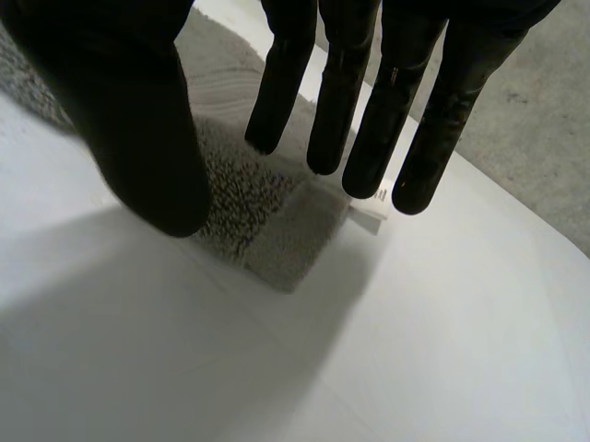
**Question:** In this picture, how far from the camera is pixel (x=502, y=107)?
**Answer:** 52.8 cm

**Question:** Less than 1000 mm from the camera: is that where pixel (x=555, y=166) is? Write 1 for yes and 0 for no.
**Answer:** 1

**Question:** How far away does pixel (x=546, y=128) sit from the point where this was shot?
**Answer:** 51.2 cm

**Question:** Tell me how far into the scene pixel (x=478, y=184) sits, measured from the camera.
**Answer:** 50.9 cm

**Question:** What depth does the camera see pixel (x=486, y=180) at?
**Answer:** 53.7 cm

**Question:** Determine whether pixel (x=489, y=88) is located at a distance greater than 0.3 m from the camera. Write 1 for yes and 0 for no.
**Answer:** 1

